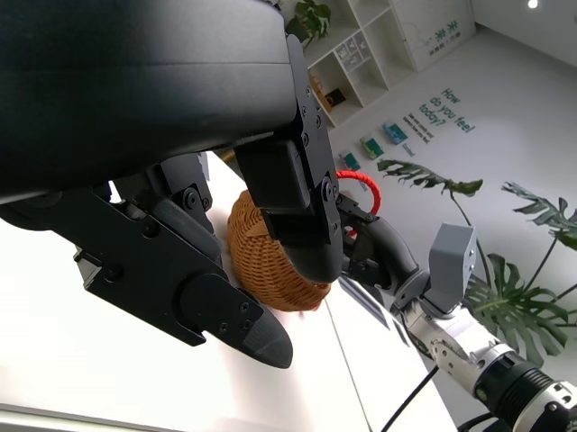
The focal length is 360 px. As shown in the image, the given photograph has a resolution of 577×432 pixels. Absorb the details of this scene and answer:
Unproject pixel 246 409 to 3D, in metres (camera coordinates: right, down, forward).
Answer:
(-0.045, 0.187, 0.341)

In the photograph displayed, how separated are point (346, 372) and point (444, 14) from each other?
3.50 m

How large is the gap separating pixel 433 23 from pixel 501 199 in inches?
68.84

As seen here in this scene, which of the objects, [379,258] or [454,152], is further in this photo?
[454,152]

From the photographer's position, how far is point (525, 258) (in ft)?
7.48

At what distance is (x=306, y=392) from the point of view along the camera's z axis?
45.0 centimetres

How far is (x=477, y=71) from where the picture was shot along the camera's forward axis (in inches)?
121.35

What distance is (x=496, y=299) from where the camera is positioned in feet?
4.89

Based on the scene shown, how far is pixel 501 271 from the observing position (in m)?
1.52

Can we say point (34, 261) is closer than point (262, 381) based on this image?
Yes

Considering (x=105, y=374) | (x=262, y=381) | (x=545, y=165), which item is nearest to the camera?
(x=105, y=374)

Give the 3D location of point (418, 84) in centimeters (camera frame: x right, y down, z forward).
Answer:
(117.5, -123.6, 333.4)

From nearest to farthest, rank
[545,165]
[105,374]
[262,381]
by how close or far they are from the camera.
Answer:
[105,374], [262,381], [545,165]

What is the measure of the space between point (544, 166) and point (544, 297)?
1383 millimetres

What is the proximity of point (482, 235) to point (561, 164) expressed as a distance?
2.361ft

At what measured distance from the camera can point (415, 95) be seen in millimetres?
3295

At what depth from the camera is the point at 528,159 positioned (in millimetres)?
2542

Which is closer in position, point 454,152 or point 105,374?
point 105,374

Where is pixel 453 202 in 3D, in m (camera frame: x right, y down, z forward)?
(1.196, -0.095, 2.671)

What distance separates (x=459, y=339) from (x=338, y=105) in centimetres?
354.7

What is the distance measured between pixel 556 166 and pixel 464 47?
1.50 m

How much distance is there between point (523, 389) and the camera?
341 millimetres

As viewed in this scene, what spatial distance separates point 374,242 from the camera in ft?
1.40
